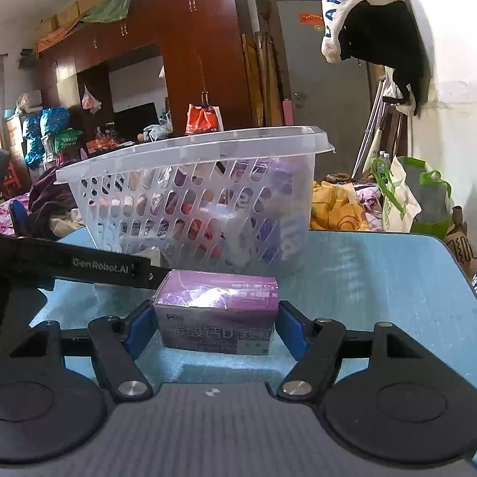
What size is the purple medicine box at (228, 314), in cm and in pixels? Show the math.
Real span ~ 5.3 cm
Edges: (154, 308), (275, 318)
Apparent span = sqrt((275 - 154)**2 + (318 - 308)**2) = 121 px
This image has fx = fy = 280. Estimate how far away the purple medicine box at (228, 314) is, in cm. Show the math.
Distance = focal length * real span / apparent span = 280 * 5.3 / 121 = 12.3 cm
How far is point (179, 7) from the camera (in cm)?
189.3
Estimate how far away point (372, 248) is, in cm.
27.5
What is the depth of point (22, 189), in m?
2.875
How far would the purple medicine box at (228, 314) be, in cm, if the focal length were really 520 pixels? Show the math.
Distance = focal length * real span / apparent span = 520 * 5.3 / 121 = 22.8 cm
